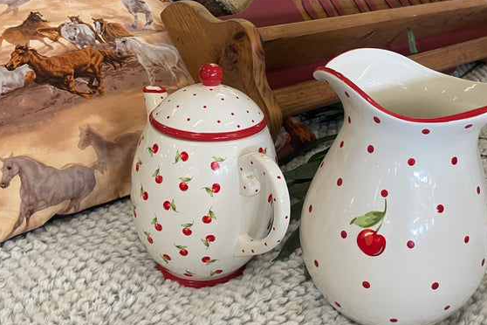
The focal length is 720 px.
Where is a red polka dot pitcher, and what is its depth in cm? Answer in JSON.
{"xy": [413, 190], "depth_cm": 66.4}
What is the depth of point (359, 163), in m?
0.680
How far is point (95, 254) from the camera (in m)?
0.791
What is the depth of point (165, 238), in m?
0.720
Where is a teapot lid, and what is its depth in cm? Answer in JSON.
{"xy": [209, 111], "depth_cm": 71.5}
